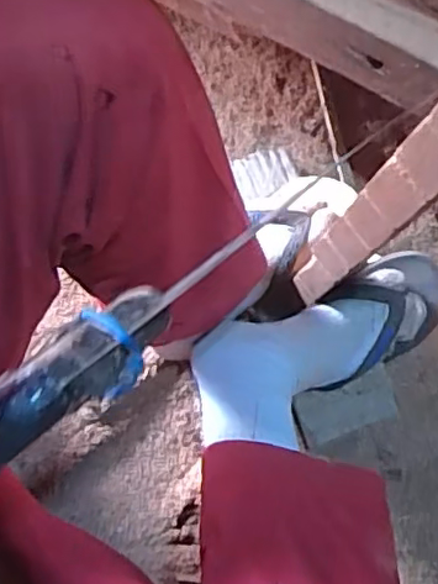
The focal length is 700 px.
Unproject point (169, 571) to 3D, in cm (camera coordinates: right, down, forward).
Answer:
(-5.6, 31.7, 80.3)

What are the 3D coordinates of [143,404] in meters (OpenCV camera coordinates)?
(-0.090, 0.134, 0.840)

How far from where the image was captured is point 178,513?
81.6 cm

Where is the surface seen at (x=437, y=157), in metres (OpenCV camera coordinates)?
(0.138, -0.085, 0.439)

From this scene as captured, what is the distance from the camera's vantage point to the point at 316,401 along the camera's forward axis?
0.819 m

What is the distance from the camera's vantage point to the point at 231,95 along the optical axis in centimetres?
90.5

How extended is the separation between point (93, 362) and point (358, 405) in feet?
2.088

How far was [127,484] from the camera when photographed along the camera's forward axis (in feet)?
2.723

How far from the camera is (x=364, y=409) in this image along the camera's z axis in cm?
80.5

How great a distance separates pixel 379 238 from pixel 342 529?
9.32 inches

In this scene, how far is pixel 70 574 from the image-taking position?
19.66 inches

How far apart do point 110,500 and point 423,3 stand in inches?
25.04

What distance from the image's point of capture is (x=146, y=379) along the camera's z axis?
0.839 m

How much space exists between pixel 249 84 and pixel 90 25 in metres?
0.561

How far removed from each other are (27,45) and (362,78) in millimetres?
424

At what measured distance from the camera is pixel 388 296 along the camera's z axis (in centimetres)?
74.9

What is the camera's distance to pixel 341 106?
902mm
